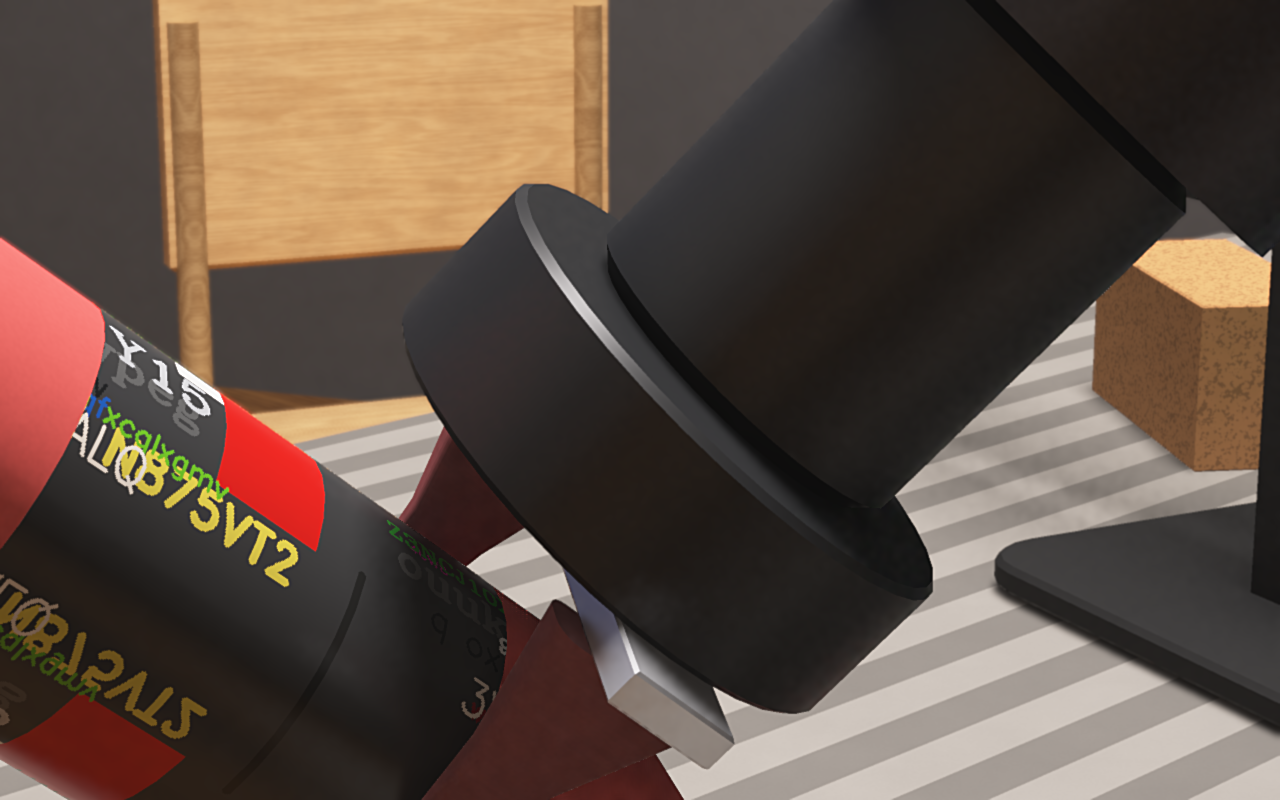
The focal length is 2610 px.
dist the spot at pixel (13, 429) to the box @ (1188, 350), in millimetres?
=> 750 millimeters
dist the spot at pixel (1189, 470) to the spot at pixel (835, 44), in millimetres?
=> 703 millimeters
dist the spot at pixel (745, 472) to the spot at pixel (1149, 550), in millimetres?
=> 569 millimeters
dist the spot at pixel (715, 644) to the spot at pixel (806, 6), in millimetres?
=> 3583 millimeters
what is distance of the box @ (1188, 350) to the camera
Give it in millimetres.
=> 1024 millimeters
